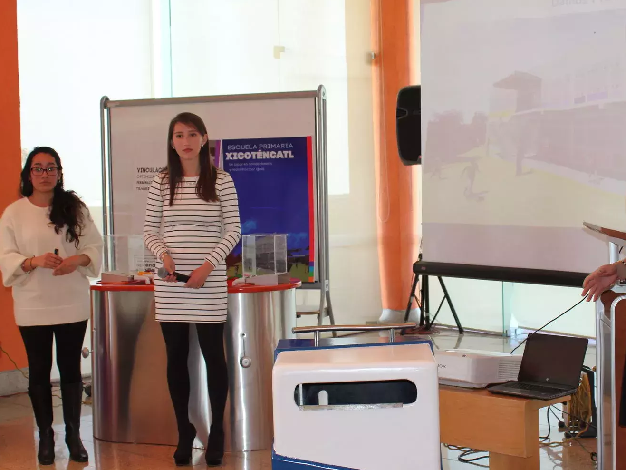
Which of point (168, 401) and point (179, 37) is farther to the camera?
point (179, 37)

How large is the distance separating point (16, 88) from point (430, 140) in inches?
104

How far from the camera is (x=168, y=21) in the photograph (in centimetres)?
706

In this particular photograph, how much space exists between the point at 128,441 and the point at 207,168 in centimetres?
144

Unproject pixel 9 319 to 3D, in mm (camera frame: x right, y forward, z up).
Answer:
(-1870, 5507, -521)

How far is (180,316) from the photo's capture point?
372 centimetres

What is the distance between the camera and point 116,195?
17.1 feet

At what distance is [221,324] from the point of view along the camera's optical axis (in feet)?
12.4

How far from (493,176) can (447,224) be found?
37 centimetres

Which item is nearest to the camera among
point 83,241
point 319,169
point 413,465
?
point 413,465

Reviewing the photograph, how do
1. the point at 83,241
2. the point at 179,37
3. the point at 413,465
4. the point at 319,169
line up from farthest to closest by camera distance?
the point at 179,37 > the point at 319,169 > the point at 83,241 > the point at 413,465

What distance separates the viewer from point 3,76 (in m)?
5.45

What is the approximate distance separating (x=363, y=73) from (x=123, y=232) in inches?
130

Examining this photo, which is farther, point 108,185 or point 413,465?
point 108,185

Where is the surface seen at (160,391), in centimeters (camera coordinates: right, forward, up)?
(-73, 424, -75)

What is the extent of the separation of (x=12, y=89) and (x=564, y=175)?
340 cm

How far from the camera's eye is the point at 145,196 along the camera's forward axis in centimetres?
511

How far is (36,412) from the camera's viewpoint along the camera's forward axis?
3963 mm

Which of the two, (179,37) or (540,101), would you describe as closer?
(540,101)

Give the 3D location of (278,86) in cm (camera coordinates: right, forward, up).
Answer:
(-29, 738, 125)

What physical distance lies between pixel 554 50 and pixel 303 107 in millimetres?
1450

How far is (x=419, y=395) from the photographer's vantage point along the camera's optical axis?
2.36 meters

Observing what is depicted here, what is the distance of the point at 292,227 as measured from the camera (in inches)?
192
